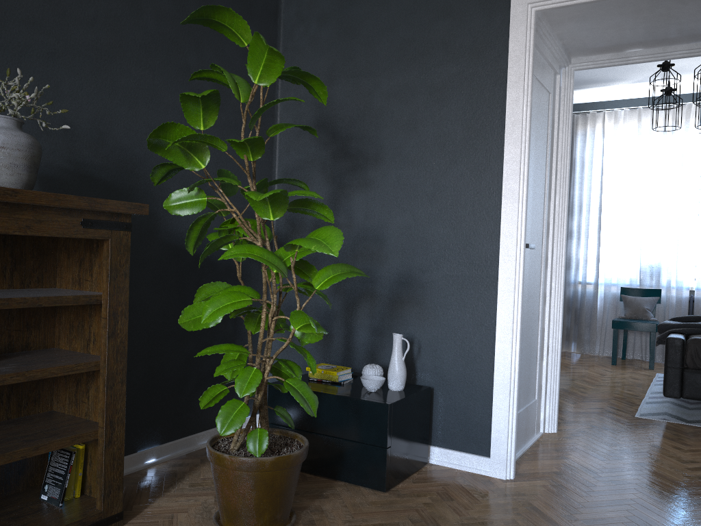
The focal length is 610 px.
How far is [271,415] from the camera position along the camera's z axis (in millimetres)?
2905

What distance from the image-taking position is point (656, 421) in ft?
13.2

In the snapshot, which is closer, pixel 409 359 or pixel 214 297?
pixel 214 297

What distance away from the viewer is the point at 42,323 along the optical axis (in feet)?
7.55

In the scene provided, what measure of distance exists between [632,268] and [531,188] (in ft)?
13.5

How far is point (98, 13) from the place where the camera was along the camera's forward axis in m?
2.50

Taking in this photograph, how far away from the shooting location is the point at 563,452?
328 cm

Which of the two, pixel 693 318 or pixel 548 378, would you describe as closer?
pixel 548 378

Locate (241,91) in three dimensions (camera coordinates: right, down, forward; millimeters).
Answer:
(-405, -673, 2254)

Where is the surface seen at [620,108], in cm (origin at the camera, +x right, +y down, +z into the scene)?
(302, -183, 678)

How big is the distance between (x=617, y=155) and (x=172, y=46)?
5.51 meters

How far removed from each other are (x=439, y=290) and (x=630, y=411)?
2145 mm

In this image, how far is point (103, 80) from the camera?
2.53m

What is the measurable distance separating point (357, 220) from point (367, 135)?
455 millimetres

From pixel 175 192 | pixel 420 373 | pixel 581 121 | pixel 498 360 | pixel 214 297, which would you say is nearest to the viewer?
pixel 214 297

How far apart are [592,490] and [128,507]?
6.55 feet

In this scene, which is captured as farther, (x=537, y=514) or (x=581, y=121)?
(x=581, y=121)

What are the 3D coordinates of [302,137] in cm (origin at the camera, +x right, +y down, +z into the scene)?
(-27, -77, 346)

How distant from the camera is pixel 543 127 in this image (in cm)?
339

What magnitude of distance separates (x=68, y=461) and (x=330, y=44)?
2443 millimetres

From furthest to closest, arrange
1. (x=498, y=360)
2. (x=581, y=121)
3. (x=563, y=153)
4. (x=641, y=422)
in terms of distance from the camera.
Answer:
(x=581, y=121)
(x=641, y=422)
(x=563, y=153)
(x=498, y=360)

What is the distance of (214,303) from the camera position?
2085 millimetres

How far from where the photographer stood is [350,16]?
3292 mm
